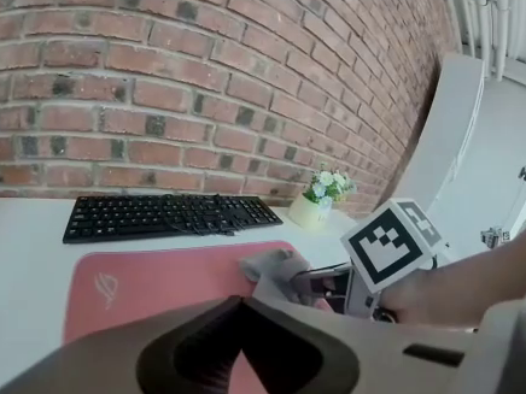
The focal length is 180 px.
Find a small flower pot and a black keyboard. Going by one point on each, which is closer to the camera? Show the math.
Small flower pot: at (310, 216), depth: about 48.1 cm
Black keyboard: at (99, 218), depth: about 26.3 cm
Comparison: 26.3 < 48.1
Closer to the camera: black keyboard
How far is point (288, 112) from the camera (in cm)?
44.0
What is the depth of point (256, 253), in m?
0.340
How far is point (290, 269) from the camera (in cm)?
25.8
